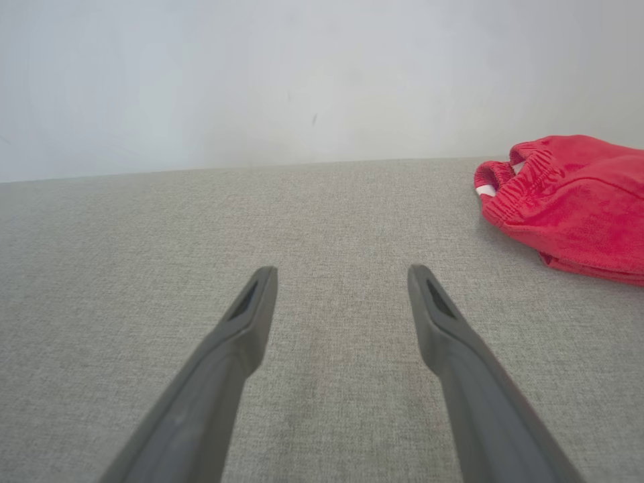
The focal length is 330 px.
Which is farther from the spot the photo was taken from, the surface at (486, 319) or the surface at (25, 336)? the surface at (25, 336)
Which is farther from the spot the photo was taken from, the surface at (238, 123) or the surface at (583, 424)? the surface at (238, 123)
How far away from the viewer does the surface at (441, 446) sit? In cm, please. 12.4 cm
Depth of the surface at (287, 461) from the viewer? In cm, please. 13.0 cm
How much distance separates the camera from the surface at (359, 408)? In cm, please. 14.0 cm
